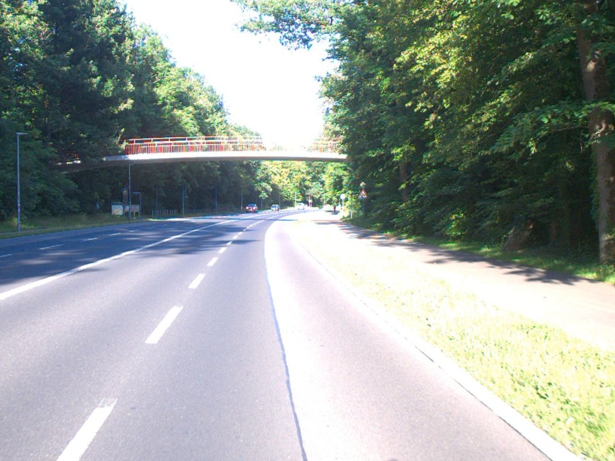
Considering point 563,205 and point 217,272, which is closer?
point 217,272

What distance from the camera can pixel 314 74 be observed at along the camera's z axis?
149 ft

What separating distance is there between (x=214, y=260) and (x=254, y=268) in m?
2.60

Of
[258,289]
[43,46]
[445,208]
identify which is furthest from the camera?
[43,46]

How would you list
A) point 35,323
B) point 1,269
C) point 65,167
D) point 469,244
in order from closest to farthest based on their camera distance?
point 35,323 < point 1,269 < point 469,244 < point 65,167

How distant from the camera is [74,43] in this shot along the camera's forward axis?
65.2 m

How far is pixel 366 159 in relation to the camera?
151 ft

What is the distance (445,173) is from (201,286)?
66.7ft

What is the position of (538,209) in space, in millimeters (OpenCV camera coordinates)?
(6766, -610, 24479)

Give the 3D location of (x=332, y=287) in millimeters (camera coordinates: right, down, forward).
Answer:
(457, 1020, 15356)

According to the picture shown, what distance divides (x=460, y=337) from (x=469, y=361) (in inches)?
57.9

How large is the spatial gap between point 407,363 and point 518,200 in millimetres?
16021

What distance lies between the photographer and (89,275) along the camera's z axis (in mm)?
16784

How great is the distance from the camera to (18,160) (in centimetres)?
5144

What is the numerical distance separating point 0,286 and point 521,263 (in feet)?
41.9

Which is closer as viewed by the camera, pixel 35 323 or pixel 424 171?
pixel 35 323

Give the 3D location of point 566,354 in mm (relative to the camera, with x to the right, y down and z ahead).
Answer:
(2493, 1136, 8086)

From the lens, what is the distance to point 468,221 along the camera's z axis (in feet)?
107

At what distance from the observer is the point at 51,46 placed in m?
59.9

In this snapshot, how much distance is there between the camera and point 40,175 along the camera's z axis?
60.3 m

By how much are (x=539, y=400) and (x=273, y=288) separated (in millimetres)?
8609

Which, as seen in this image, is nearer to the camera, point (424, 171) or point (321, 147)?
point (424, 171)

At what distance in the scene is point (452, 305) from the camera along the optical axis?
11.1 meters
